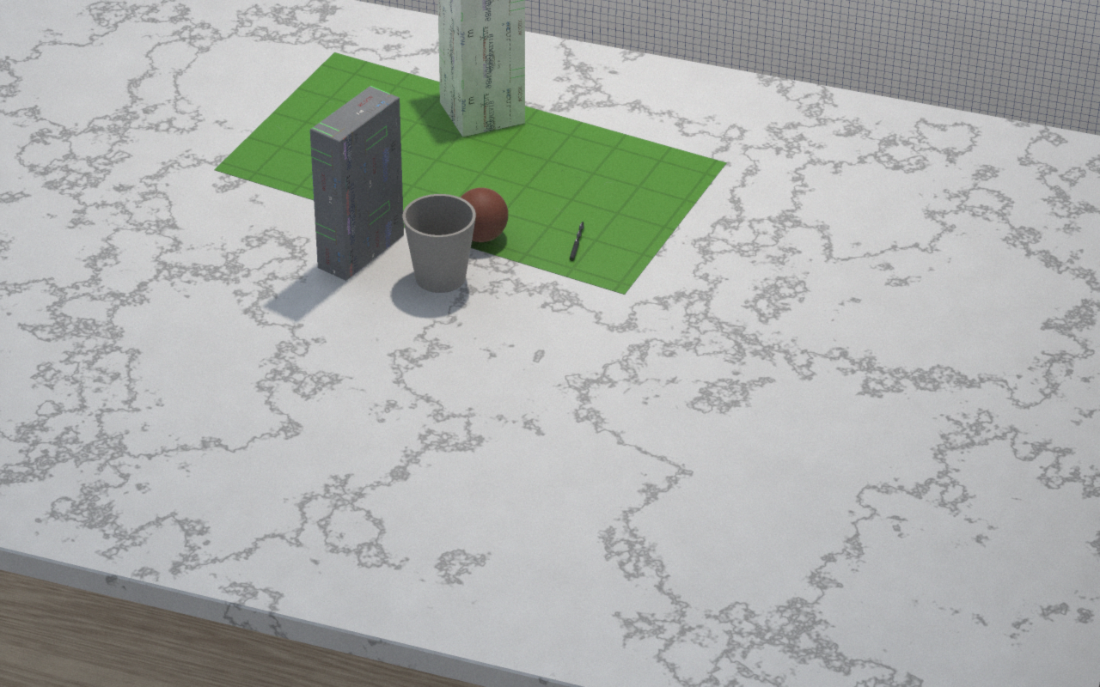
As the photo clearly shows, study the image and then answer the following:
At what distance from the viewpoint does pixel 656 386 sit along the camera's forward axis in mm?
2742

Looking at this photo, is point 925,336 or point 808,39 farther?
point 808,39

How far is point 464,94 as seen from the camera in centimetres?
304.0

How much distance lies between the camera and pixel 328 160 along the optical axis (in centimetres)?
278.7

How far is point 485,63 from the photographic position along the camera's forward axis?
9.928 ft

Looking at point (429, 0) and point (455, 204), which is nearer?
point (455, 204)

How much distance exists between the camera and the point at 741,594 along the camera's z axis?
2515 mm

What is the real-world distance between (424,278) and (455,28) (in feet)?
1.030

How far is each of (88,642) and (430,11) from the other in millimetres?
898

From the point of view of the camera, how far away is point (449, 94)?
3086 millimetres

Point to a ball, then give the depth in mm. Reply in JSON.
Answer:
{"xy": [487, 213], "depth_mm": 2886}

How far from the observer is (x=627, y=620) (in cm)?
248.8

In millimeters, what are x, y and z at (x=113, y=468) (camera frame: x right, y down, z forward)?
(-412, 118, 2643)

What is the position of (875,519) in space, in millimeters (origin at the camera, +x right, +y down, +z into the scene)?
(301, 163, 2594)

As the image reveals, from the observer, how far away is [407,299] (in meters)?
2.849

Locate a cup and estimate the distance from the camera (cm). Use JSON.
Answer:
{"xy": [439, 240], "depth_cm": 280.3}

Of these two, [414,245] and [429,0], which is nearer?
[414,245]

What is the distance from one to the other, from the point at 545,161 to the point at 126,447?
2.038 ft

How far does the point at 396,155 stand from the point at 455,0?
21.8cm
